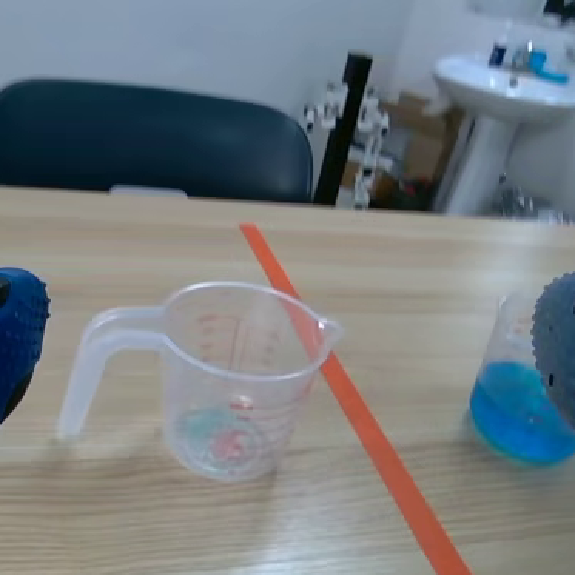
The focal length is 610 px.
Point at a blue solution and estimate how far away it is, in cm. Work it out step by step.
Position in the image: (514, 415)
Edge pixels: (485, 368), (550, 463)
Apparent size = √((550 - 485)² + (463 - 368)²) = 115 px
Real size ≈ 7.4 cm
Distance = focal length · real size / apparent size = 610 · 7.4 / 115 = 39.3 cm
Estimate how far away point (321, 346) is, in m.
0.33
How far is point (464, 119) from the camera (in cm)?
267.3
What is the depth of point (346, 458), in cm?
37.5
